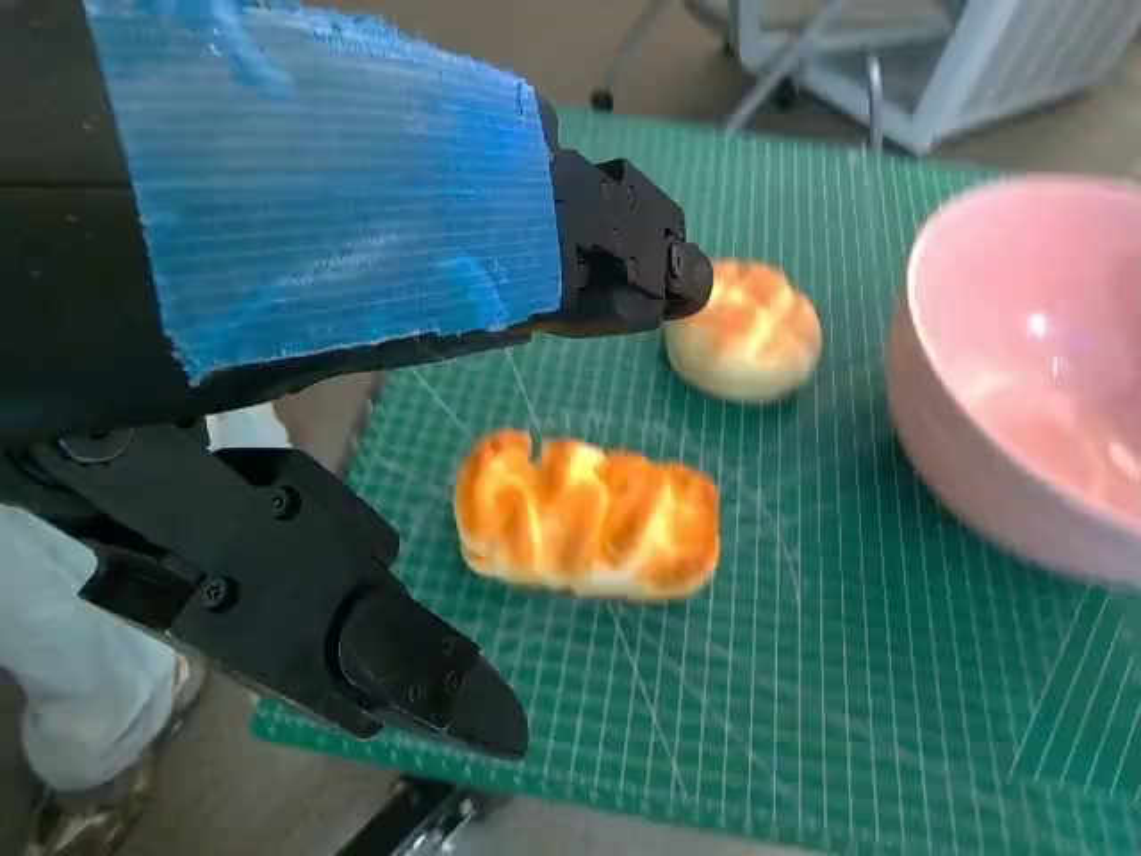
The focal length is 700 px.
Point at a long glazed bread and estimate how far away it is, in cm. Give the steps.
Location: (587, 516)
Opposite edges: (455, 495), (719, 544)
Apparent size = sqrt((719 - 455)**2 + (544 - 495)**2) = 269 px
Real size ~ 10.6 cm
Depth = focal length * real size / apparent size = 700 * 10.6 / 269 = 27.6 cm
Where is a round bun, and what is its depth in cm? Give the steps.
Location: (744, 332)
Opposite edges: (706, 392), (791, 280)
Apparent size = sqrt((791 - 706)**2 + (392 - 280)**2) = 141 px
Real size ~ 7.0 cm
Depth = focal length * real size / apparent size = 700 * 7.0 / 141 = 34.8 cm
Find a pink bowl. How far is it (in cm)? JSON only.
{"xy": [1034, 384], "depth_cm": 34.2}
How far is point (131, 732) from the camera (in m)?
0.831
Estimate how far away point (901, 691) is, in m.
0.281
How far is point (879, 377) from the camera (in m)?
0.371
